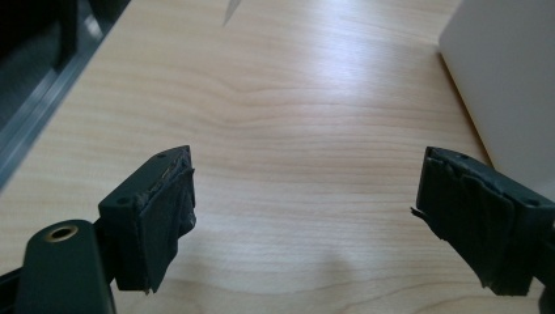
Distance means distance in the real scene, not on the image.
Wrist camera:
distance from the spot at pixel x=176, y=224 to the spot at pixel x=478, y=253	83mm
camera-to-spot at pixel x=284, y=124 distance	164mm
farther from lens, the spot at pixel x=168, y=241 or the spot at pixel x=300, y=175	the spot at pixel x=300, y=175
